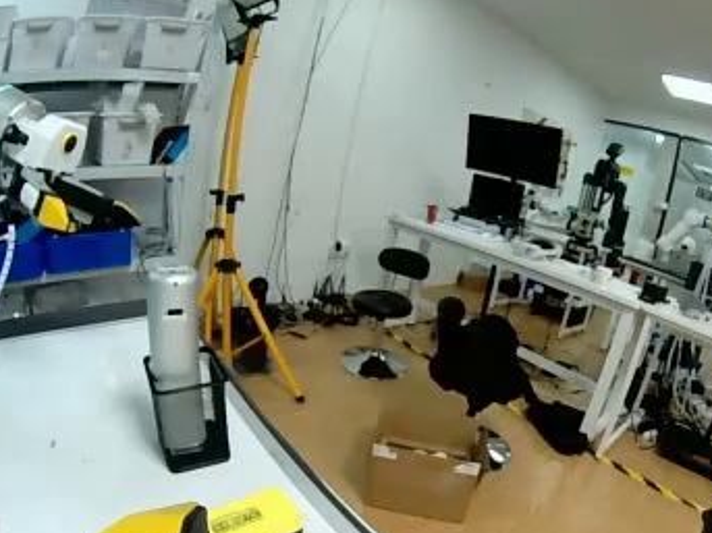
| farthest of point <360, 419> and point <252, 222> | Point <252, 222>. |
| depth margin point <470, 426> over point <150, 316> | 1.07 m. |
| point <194, 117> to point <150, 316> straight line | 2.19 m. |
| closer one (point <694, 471>, point <194, 117>) | Point <694, 471>. |
| point <470, 245> camera range | 2.08 m. |
| range point <470, 245> to point <360, 419> | 0.98 m. |
| point <470, 426> to point <252, 222> dist | 1.85 m. |
